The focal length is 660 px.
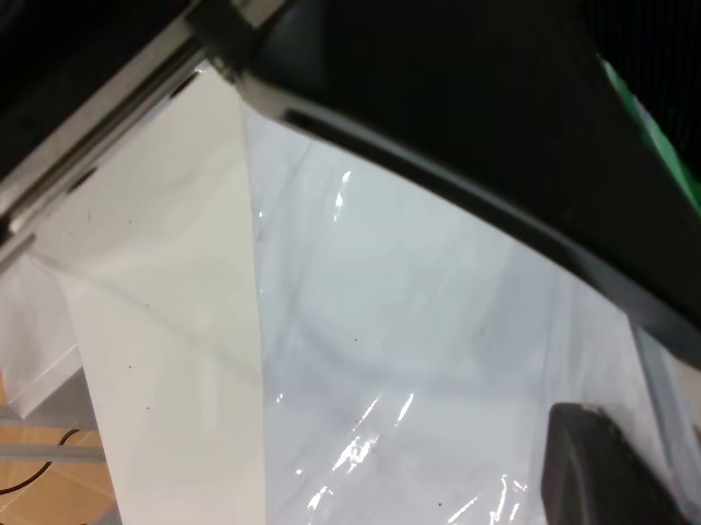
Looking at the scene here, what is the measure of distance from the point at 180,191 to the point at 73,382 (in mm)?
932

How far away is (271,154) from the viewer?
0.326 meters

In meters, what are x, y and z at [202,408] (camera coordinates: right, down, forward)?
(-0.067, 0.066, 0.314)

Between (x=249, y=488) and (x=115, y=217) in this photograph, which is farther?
(x=115, y=217)

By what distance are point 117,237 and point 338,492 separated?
0.205 metres

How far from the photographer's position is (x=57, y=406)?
1199 mm

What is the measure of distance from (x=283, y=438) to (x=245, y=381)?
3.3 centimetres

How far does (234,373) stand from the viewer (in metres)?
0.308

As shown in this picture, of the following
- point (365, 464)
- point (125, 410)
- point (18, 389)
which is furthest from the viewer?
point (18, 389)

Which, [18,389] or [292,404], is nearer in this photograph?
[292,404]

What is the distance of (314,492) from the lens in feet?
0.887

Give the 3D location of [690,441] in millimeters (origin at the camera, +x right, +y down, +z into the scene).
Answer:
(56, 28, 109)

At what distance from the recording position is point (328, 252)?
293 millimetres

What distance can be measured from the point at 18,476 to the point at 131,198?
1527 millimetres

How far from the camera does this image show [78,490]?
5.029ft

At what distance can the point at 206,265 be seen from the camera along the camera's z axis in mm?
334

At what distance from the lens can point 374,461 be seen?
257 mm

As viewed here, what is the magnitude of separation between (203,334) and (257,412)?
54mm

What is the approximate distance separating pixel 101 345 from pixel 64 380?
34.21 inches

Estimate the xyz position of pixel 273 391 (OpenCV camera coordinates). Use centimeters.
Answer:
(-3.1, 5.4, 29.3)

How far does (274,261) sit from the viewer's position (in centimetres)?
31.0

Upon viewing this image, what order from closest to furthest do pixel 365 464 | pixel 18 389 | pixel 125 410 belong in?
pixel 365 464, pixel 125 410, pixel 18 389

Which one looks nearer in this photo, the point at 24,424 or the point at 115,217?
the point at 115,217
